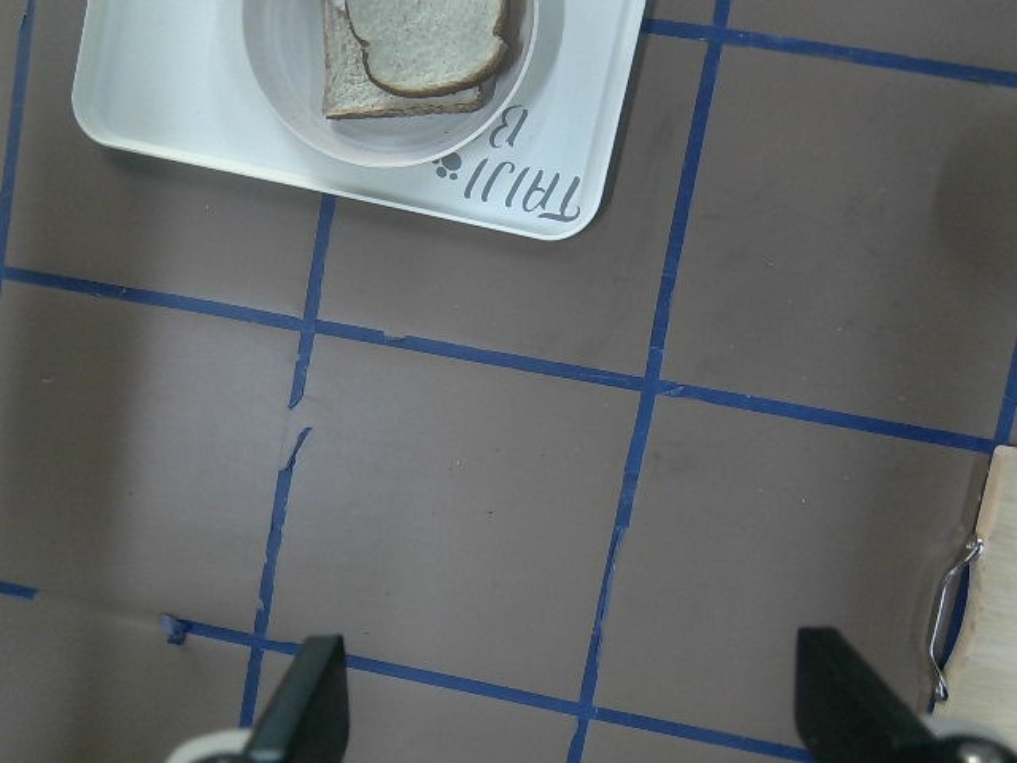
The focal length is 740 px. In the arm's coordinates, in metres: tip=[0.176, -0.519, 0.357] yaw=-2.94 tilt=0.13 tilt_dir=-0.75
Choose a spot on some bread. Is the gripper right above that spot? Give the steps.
Bread: pixel (425, 46)
Spot straight below the gripper: (569, 459)
Offset right in the picture: about -0.085 m
Offset up in the picture: about 0.269 m
Picture right, in the arm's axes = (cos(yaw), sin(yaw)) = (cos(-2.94), sin(-2.94)) = (-0.980, -0.200)
Picture up, in the arm's axes = (-sin(yaw), cos(yaw)) = (0.200, -0.980)
Move = offset right * picture right + offset up * picture up = -0.085 * (-0.980, -0.200) + 0.269 * (0.200, -0.980) = (0.137, -0.247) m
Goal = tip + move = (0.176, -0.519) + (0.137, -0.247) = (0.313, -0.766) m
Length of the move = sqrt(0.137^2 + (-0.247)^2) = 0.282 m
Lined up (within 0.02 m)? 0.282 >= 0.02, so no
